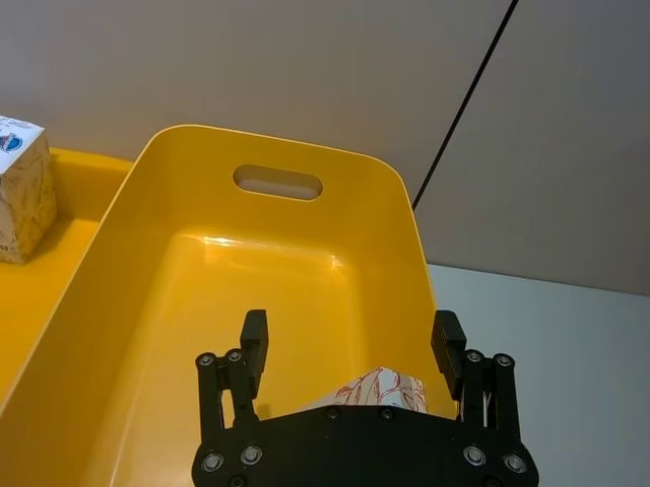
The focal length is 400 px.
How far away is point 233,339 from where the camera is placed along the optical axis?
0.33 m

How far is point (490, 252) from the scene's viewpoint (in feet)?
1.40

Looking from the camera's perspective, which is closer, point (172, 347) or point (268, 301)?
point (172, 347)

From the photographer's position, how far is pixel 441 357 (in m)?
0.16

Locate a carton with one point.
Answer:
(381, 388)

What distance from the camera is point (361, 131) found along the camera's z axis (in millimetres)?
328

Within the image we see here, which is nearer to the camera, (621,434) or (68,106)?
(68,106)

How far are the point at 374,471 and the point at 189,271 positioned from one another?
0.29 meters

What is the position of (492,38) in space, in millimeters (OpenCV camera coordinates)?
(115, -143, 275)

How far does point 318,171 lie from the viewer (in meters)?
0.35

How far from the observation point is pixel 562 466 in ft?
1.04

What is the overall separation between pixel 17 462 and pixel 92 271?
0.312 feet

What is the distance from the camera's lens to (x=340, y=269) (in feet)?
1.33

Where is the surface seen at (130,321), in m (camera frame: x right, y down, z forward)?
(-0.144, 0.057, 0.290)

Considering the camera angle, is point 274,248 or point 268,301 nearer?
point 268,301

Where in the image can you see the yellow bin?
[306,217]

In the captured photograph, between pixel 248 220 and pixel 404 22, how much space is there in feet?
0.71

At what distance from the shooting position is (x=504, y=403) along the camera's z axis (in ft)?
0.44

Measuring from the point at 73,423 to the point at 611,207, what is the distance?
464mm
